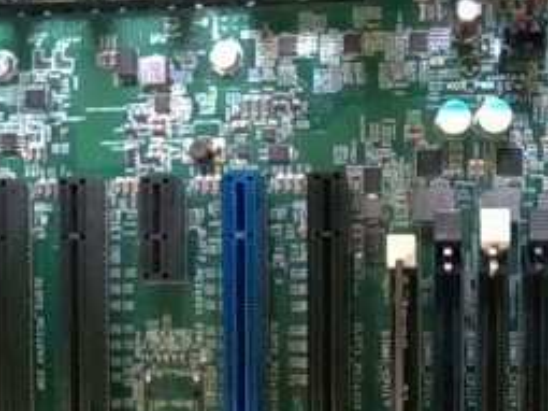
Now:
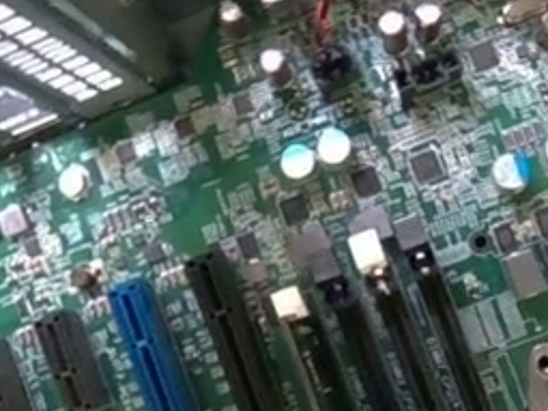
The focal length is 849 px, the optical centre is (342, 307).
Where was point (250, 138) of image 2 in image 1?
[412, 77]
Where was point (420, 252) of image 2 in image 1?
[539, 248]
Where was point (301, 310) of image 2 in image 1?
[410, 261]
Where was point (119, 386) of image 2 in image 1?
[197, 267]
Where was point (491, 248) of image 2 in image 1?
out of view
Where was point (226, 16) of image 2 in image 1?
out of view
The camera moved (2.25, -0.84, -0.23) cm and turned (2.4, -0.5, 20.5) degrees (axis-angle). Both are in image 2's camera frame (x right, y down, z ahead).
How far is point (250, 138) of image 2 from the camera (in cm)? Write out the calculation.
In image 1: (412, 77)
Lens distortion: small
Without the rotation = (412, 77) rotated by (-2.4, 0.5, -20.5) degrees = (341, 103)
Disparity in x = 341 - 250 = 91 px
Pixels from centre = 341 - 342 = -1 px
Depth = (focal length * move right - pixels from centre * move ahead) / disparity = (849 * 2.25 - (-1) * (-0.23)) / 91 = (1910.25 - 0.23) / 91 = 1910.02 / 91 = 21.0 cm
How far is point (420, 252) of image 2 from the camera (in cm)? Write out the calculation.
In image 1: (539, 248)
Lens distortion: small
Without the rotation = (539, 248) rotated by (-2.4, 0.5, -20.5) degrees = (519, 216)
Disparity in x = 519 - 420 = 99 px
Pixels from centre = 519 - 342 = 177 px
Depth = (focal length * move right - pixels from centre * move ahead) / disparity = (849 * 2.25 - 177 * (-0.23)) / 99 = (1910.25 - (-40.71)) / 99 = 1950.96 / 99 = 19.7 cm
